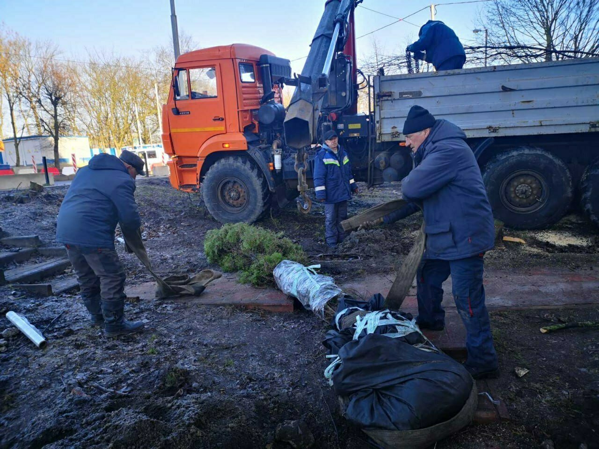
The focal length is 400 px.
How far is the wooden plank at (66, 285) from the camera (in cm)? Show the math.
Endpoints: (51, 290), (78, 281)
True span ≈ 34.8 cm
Span in the image = √((78 - 51)² + (290 - 281)²) = 28 px
Depth = focal length × true span / span in the image = 400 × 34.8 / 28 = 497.1 cm
